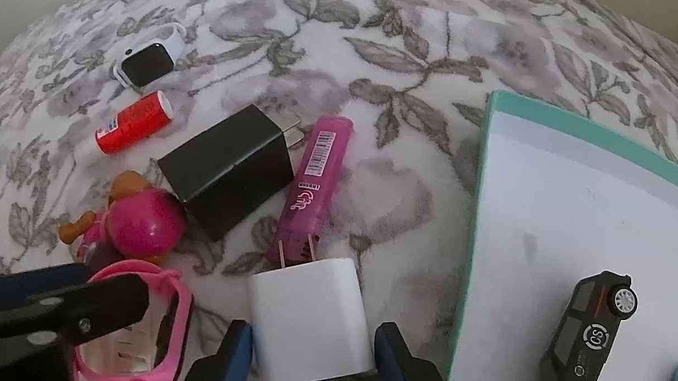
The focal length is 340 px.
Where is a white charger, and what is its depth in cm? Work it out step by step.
Position in the image: (308, 313)
Endpoints: (298, 264), (319, 380)
Apparent span = sqrt((319 - 298)**2 + (380 - 264)**2) = 118 px
Actual span ~ 4.1 cm
Distance from the camera = focal length * actual span / apparent span = 340 * 4.1 / 118 = 11.8 cm
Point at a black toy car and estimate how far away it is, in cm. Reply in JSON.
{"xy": [585, 340], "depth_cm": 8.9}
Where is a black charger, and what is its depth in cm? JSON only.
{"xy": [231, 168], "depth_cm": 13.2}
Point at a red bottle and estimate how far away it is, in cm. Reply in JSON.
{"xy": [151, 113], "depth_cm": 18.6}
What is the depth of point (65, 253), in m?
0.18
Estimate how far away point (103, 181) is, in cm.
19.3
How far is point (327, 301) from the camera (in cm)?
11.6
